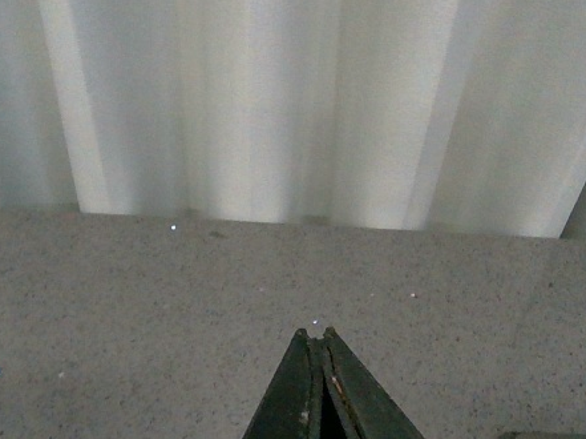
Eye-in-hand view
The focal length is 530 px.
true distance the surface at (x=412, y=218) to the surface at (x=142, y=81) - 29.0 centimetres
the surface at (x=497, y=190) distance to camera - 53.9 centimetres
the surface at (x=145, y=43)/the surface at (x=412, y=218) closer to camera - The surface at (x=145, y=43)
